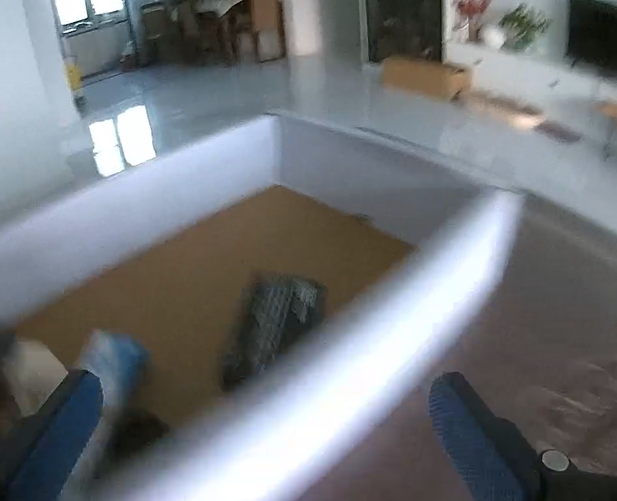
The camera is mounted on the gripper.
[INFO] the spot at [240, 19] depth: 385 cm
[INFO] depth excess of the spot at [474, 58] over the spot at [144, 179]: 218 cm
[INFO] distance from camera to the spot at [49, 156]: 174 cm
[INFO] which farther the spot at [166, 243] vs the spot at [366, 47]: the spot at [366, 47]
[INFO] depth reading for the spot at [543, 339]: 31 cm
[INFO] true distance the spot at [474, 58] to the spot at [144, 179]: 295 cm
